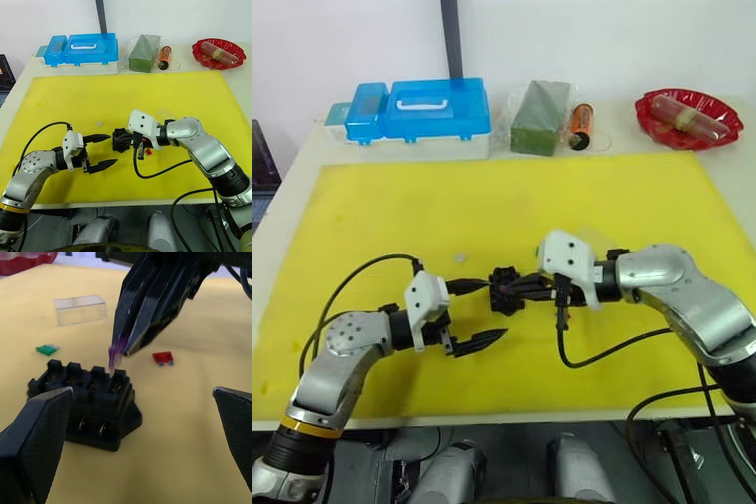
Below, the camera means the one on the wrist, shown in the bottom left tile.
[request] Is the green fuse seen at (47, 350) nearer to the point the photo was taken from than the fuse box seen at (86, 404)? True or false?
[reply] False
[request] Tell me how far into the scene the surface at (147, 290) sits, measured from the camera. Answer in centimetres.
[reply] Approximately 10.6 cm
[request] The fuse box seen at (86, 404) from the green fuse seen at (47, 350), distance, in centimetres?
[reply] Approximately 12.6 cm
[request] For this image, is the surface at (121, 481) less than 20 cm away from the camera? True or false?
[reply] True
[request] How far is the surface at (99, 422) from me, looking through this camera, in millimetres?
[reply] Approximately 139 mm
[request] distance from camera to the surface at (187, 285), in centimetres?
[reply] Approximately 10.7 cm
